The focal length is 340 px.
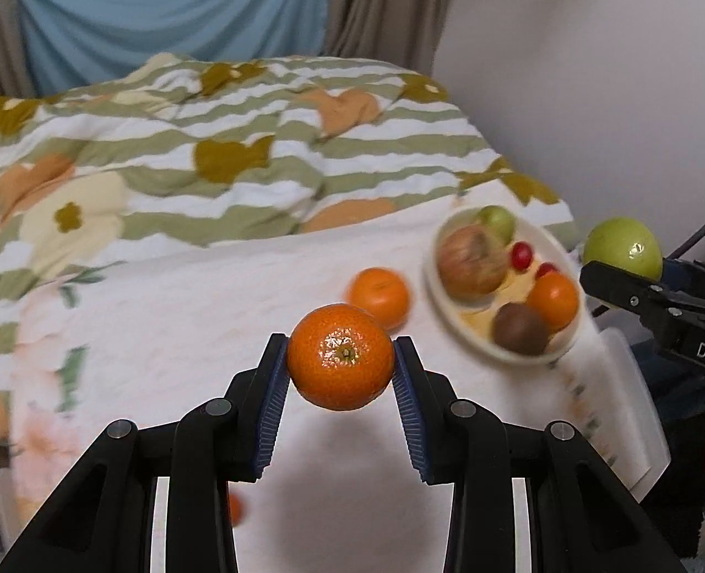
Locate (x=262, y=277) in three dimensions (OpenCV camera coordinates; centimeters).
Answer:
(-8.8, -0.8, 32.5)

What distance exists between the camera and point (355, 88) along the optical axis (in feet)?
2.86

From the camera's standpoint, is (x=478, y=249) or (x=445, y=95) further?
(x=445, y=95)

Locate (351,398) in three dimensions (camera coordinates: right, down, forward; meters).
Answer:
(0.000, 0.035, 0.102)

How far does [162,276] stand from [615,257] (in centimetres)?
37.4

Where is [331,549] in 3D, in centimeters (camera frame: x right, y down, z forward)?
(-1.4, 20.5, 20.5)

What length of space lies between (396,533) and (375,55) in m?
1.55

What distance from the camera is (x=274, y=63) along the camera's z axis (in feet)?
3.09

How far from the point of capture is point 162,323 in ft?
0.92

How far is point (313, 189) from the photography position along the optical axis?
0.61 m

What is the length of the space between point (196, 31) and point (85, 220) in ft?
3.25

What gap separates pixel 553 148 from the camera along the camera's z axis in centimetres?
78.9

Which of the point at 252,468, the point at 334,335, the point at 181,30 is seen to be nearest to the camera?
the point at 252,468

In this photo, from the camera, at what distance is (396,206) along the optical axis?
1.967 feet

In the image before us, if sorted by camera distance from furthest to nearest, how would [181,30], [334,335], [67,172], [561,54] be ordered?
[181,30]
[561,54]
[67,172]
[334,335]

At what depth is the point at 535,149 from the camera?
33.67 inches

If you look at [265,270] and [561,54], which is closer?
[265,270]

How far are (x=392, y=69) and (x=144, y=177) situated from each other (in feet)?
3.09

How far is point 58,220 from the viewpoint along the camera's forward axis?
1.575ft

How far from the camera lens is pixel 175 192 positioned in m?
0.60

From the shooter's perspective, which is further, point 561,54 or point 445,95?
point 445,95

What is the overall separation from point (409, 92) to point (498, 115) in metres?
0.31

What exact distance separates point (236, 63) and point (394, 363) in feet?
4.04
